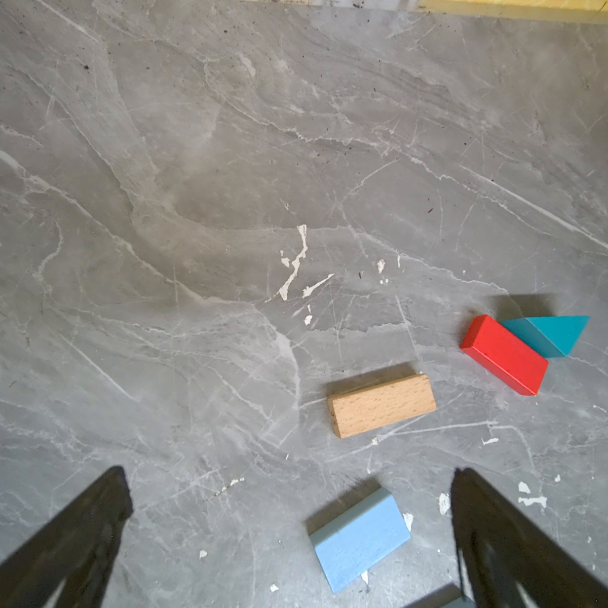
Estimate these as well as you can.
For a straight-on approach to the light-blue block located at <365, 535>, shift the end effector 5.2 cm right and 13.6 cm down.
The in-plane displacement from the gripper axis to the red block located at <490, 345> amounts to 15.8 cm right and 6.0 cm down.
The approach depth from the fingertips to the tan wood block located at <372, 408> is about 11.5 cm.
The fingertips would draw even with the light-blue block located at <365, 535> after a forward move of 6.7 cm.
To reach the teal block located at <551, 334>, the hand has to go right.
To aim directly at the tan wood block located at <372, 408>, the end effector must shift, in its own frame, down.
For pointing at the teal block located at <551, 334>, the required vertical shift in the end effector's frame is down.
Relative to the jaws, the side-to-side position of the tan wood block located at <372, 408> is 6.1 cm right.
